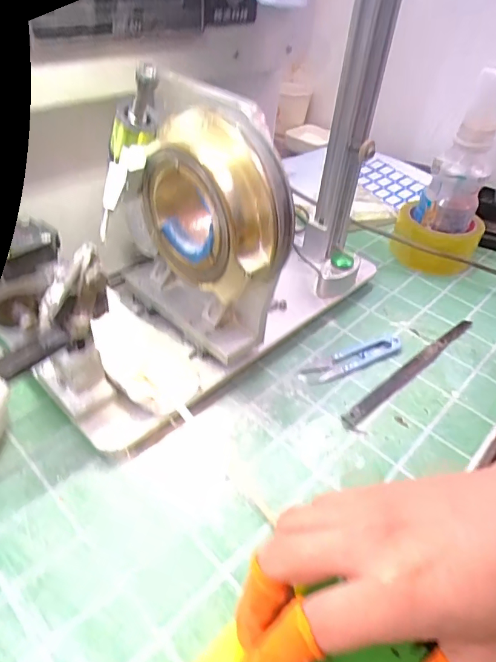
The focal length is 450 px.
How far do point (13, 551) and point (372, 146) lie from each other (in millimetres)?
418

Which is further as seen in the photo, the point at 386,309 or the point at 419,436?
the point at 386,309

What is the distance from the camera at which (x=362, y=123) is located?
40.0 cm

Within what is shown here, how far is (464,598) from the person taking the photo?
178mm

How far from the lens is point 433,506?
21.2cm

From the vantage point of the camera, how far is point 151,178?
296mm

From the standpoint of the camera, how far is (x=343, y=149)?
42.6 centimetres

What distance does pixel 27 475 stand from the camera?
12.12 inches

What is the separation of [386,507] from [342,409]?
0.499ft

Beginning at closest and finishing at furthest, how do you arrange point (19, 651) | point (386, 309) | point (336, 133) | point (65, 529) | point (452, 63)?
1. point (19, 651)
2. point (65, 529)
3. point (336, 133)
4. point (386, 309)
5. point (452, 63)

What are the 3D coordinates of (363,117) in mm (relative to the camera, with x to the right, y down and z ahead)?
(102, -190, 396)

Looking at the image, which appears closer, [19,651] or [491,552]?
[491,552]

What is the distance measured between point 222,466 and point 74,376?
4.85 inches

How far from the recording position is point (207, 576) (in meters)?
0.267

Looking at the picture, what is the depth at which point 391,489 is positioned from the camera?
0.235 metres

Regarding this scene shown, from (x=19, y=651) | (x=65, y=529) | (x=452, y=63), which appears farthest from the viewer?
(x=452, y=63)

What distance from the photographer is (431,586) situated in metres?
0.182

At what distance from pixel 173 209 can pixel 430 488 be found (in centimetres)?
23.7

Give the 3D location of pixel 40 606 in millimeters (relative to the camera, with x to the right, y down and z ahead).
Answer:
(-116, 154, 248)

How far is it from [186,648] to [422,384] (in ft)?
0.896

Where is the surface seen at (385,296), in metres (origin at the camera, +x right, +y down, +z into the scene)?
(0.151, -0.038, 0.487)

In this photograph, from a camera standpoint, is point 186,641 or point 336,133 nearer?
point 186,641

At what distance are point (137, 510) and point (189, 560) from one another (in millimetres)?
48
